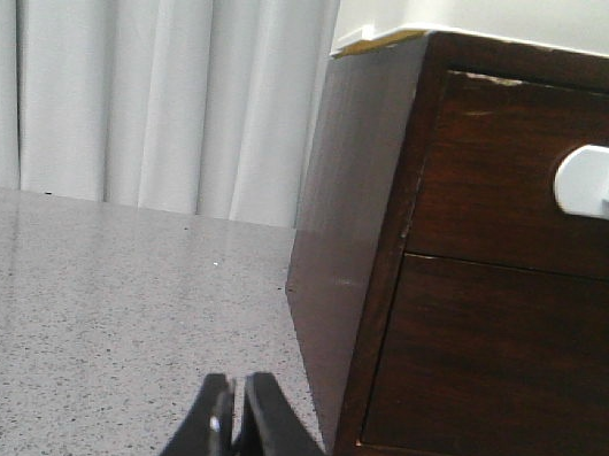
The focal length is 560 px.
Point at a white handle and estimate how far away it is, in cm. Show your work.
Position in the image: (581, 177)
Edge pixels: (581, 147), (581, 215)
Apparent span = 215 - 147 = 68 px
Physical span ≈ 2.9 cm
Depth = focal length * physical span / apparent span = 560 * 2.9 / 68 = 23.9 cm
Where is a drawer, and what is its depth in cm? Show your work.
Position in the image: (506, 132)
Edge pixels: (506, 264), (531, 83)
Apparent span = sqrt((531 - 506)^2 + (264 - 83)^2) = 183 px
Physical span ≈ 7.7 cm
Depth = focal length * physical span / apparent span = 560 * 7.7 / 183 = 23.6 cm
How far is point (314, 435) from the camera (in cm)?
30.9
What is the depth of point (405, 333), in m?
0.264
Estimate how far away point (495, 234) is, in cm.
25.1
